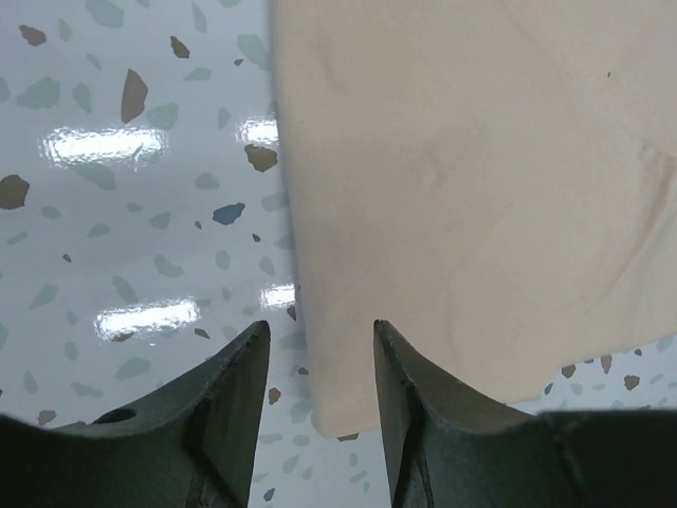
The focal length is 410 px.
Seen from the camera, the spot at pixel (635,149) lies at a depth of 30.7 cm.
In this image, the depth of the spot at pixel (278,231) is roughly 25.4 cm.
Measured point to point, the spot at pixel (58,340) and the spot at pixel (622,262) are 38.0 cm apart.
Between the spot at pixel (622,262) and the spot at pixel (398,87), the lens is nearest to the spot at pixel (398,87).
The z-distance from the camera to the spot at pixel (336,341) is 26.5 cm.
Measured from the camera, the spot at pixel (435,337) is 26.9 cm away.
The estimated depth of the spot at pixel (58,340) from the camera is 23.4 cm.
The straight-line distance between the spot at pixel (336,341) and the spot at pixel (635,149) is 26.4 cm.
